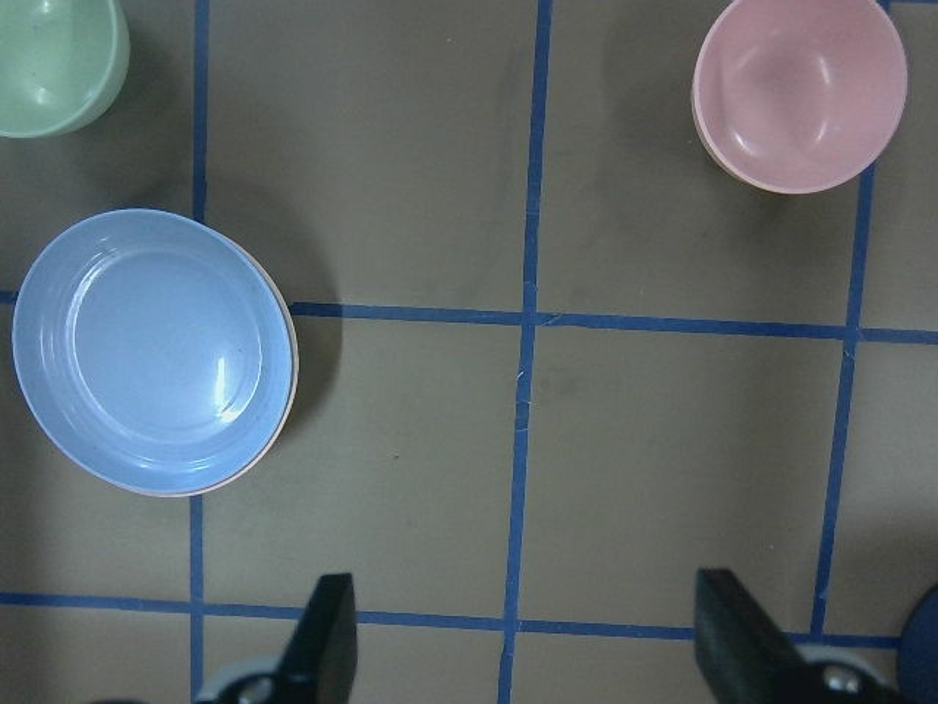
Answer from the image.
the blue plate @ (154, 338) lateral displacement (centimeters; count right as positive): -24.7
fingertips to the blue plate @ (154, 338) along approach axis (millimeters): 347
